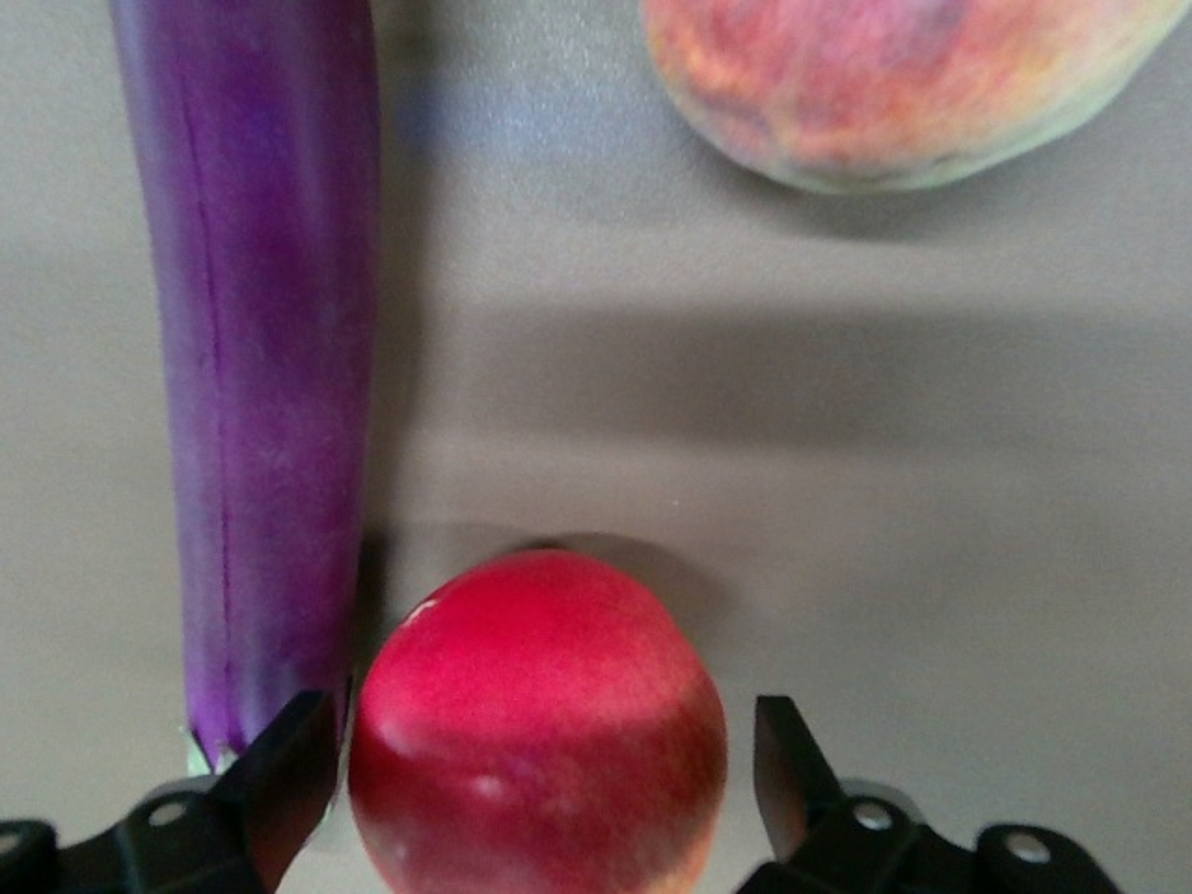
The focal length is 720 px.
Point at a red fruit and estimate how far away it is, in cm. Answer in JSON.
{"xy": [541, 745], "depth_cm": 12.2}
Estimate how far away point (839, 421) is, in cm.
15.9
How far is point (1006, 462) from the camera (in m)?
0.158
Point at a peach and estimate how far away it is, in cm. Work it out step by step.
Pixel: (826, 94)
Edge pixels: (671, 95), (1114, 95)
Size in the image = 1114 - 671 = 443 px
Actual size ≈ 5.5 cm
Depth = focal length · actual size / size in the image = 720 · 5.5 / 443 = 8.9 cm
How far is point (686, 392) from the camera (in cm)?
16.0
